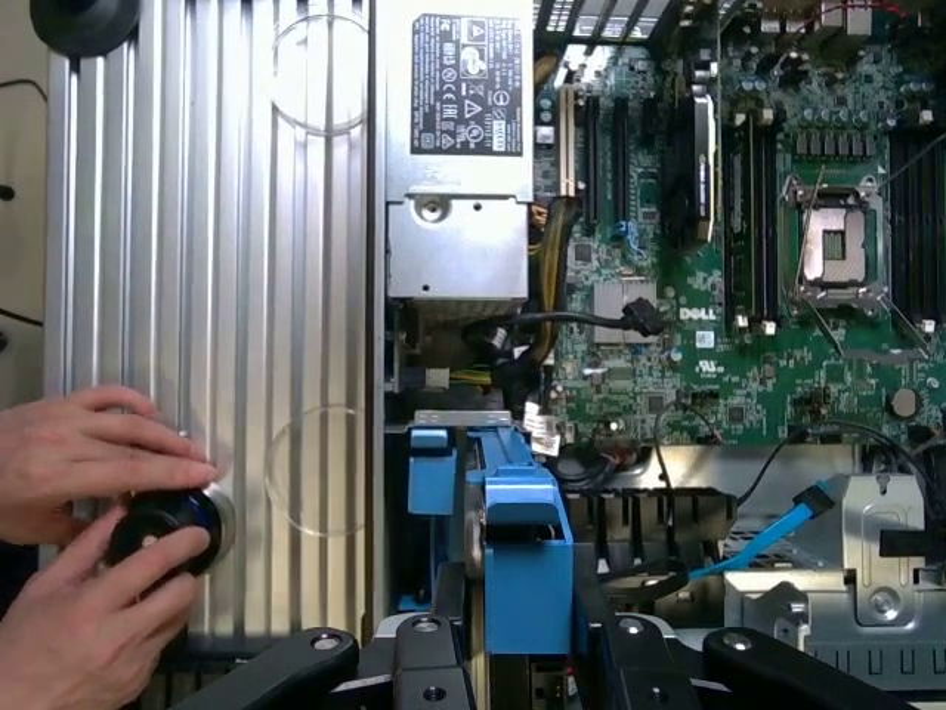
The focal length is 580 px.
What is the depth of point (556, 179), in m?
0.406
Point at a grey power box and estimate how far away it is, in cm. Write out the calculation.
Location: (451, 148)
Edge pixels: (385, 156), (532, 156)
Apparent size = 532 - 385 = 147 px
True size: about 6.6 cm
Distance = focal length * true size / apparent size = 580 * 6.6 / 147 = 26.0 cm
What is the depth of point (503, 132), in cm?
26.1
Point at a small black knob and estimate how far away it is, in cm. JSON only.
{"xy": [164, 528], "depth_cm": 36.7}
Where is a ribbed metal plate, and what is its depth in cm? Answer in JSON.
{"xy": [265, 296], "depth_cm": 42.9}
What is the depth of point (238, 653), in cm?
41.1
